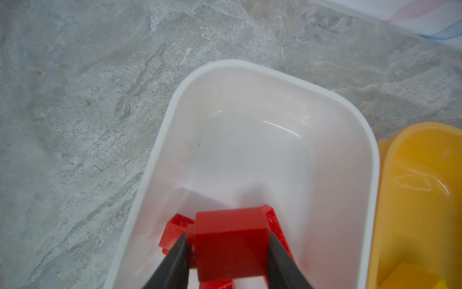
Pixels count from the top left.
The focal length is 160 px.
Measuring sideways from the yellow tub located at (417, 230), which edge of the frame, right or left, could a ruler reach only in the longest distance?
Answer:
left
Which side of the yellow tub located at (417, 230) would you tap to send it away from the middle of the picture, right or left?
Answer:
left
